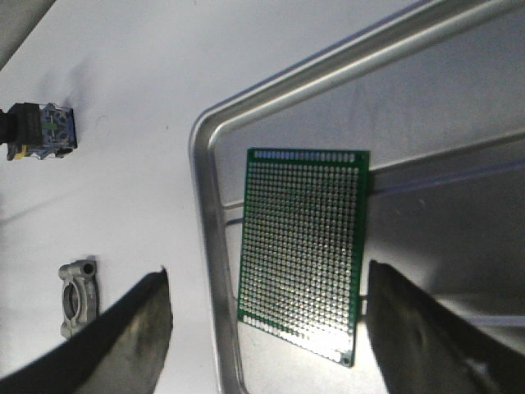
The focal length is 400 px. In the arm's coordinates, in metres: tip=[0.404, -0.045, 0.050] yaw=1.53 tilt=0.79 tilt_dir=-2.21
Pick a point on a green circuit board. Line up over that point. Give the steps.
Green circuit board: pixel (305, 196)
Going straight down, the gripper lands at: (346, 277)
Error right in the image ≈ -0.016 m
Error up in the image ≈ 0.031 m
Image right, in the arm's axes = (cos(yaw), sin(yaw)) = (cos(1.53), sin(1.53)) = (0.041, 0.999)
Image up, in the arm's axes = (-sin(yaw), cos(yaw)) = (-0.999, 0.041)
Move = error right × image right + error up × image up = -0.016 × (0.041, 0.999) + 0.031 × (-0.999, 0.041) = (-0.032, -0.015) m
New position = tip + move = (0.404, -0.045) + (-0.032, -0.015) = (0.372, -0.060) m
Length of the move = √((-0.032)² + (-0.015)²) = 0.035 m
Lined up before moving (within 0.02 m)? 0.035 ≥ 0.02, so no
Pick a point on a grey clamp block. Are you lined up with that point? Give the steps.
Grey clamp block: pixel (79, 286)
Going straight down, the gripper lands at: (346, 277)
Error right in the image ≈ -0.205 m
Error up in the image ≈ -0.023 m
Image right, in the arm's axes = (cos(yaw), sin(yaw)) = (cos(1.53), sin(1.53)) = (0.041, 0.999)
Image up, in the arm's axes = (-sin(yaw), cos(yaw)) = (-0.999, 0.041)
Move = error right × image right + error up × image up = -0.205 × (0.041, 0.999) + (-0.023) × (-0.999, 0.041) = (0.015, -0.206) m
New position = tip + move = (0.404, -0.045) + (0.015, -0.206) = (0.419, -0.251) m
Length of the move = √(0.015² + (-0.206)²) = 0.207 m
Lined up (within 0.02 m)? 0.207 ≥ 0.02, so no
